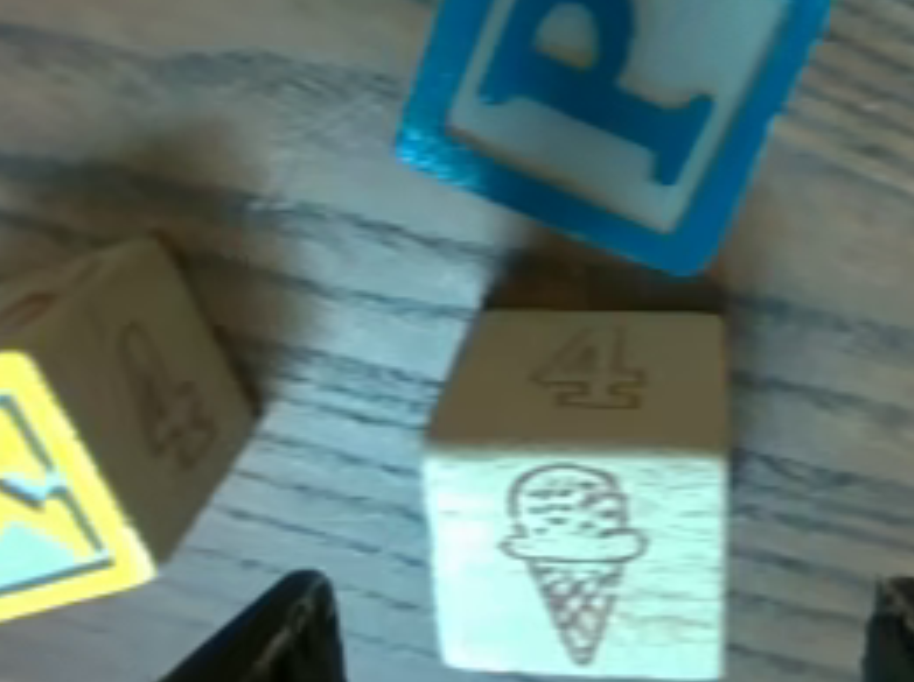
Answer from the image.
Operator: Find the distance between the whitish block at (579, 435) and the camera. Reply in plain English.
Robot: The z-distance from the camera to the whitish block at (579, 435) is 11.2cm.
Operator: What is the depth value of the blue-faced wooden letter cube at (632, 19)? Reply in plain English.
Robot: The distance between the lens and the blue-faced wooden letter cube at (632, 19) is 9.4cm.
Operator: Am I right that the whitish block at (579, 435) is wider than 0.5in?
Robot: Yes
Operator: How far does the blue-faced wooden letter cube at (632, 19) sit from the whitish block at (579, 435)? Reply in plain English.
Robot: Straight-line distance, the whitish block at (579, 435) to the blue-faced wooden letter cube at (632, 19): 4.2cm.
